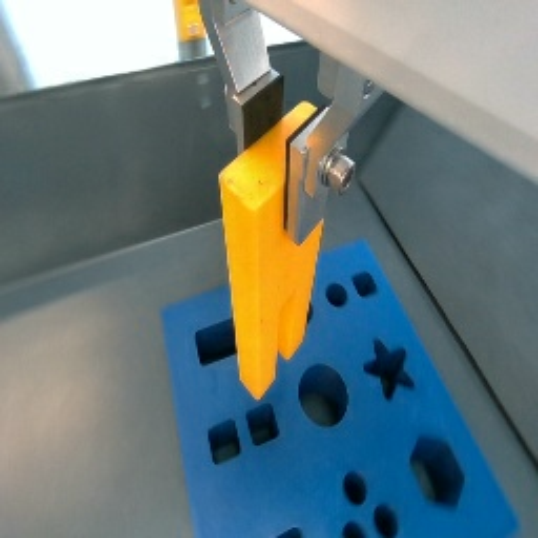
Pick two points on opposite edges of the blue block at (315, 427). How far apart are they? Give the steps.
Physical size ≈ 22.6 cm
Edge pixels: (186, 471), (441, 386)
Size in the image = √((441 - 186)² + (471 - 386)²) = 269 px
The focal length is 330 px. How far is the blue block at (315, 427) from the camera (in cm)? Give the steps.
Distance = focal length × physical size / size in the image = 330 × 22.6 / 269 = 27.7 cm
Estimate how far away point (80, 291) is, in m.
0.382
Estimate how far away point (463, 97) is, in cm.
6.3
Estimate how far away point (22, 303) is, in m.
0.370
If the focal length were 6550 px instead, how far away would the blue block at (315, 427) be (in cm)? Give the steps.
Distance = focal length × physical size / size in the image = 6550 × 22.6 / 269 = 550.3 cm
